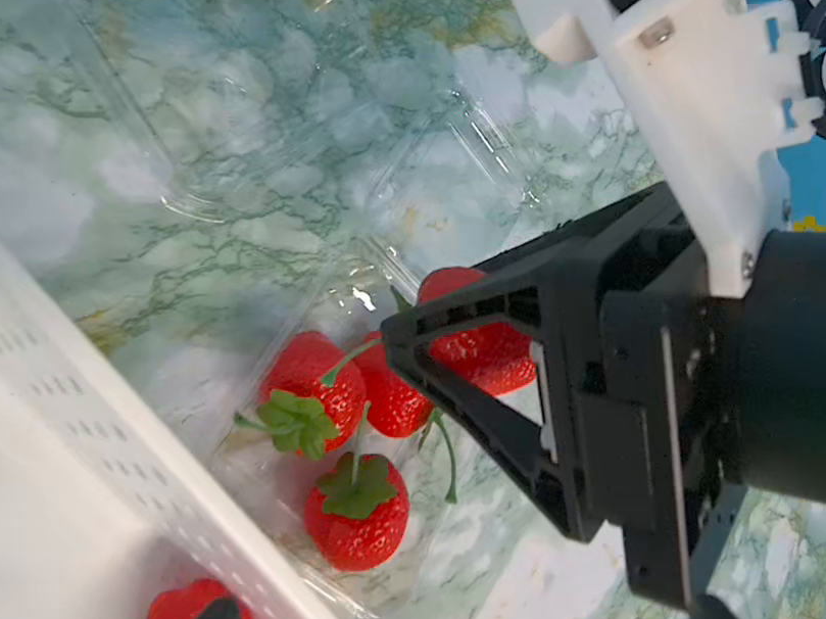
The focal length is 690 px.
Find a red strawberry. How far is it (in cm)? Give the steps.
Pixel: (360, 505)
Opposite edges: (325, 475), (395, 550)
Span in pixels = √((395 − 325)² + (550 − 475)²) = 103 px
Physical span ≈ 3.8 cm
Depth = focal length × physical span / span in pixels = 690 × 3.8 / 103 = 25.5 cm
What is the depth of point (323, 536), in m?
0.26
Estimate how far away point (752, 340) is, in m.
0.15
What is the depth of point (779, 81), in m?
0.15
